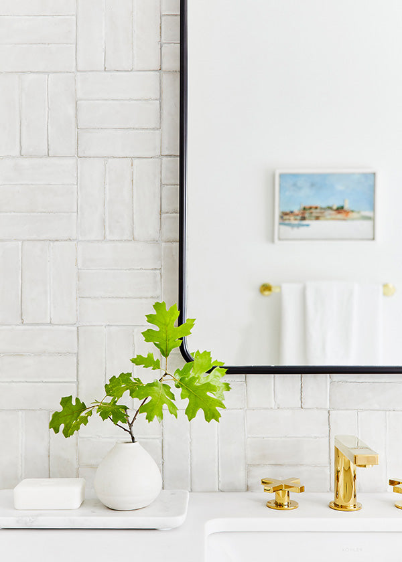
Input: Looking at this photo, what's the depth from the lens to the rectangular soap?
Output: 4.5 feet
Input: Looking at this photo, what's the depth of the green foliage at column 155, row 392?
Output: 4.3 feet
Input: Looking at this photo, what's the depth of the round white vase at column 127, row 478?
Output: 4.4 feet
